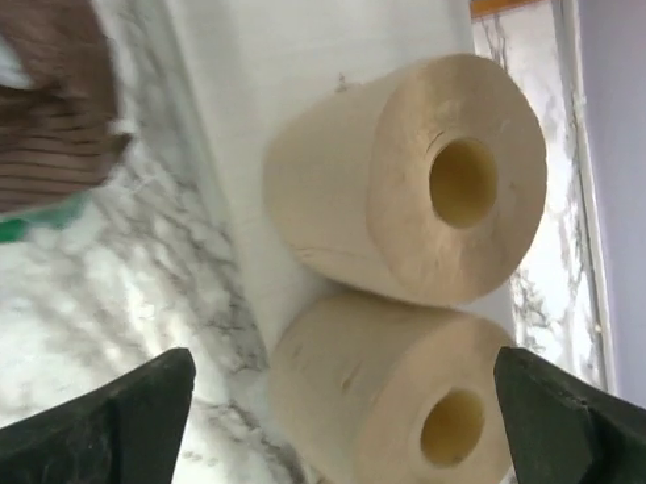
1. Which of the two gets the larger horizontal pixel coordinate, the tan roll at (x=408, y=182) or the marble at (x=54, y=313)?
The tan roll
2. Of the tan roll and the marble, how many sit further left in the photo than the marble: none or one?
None
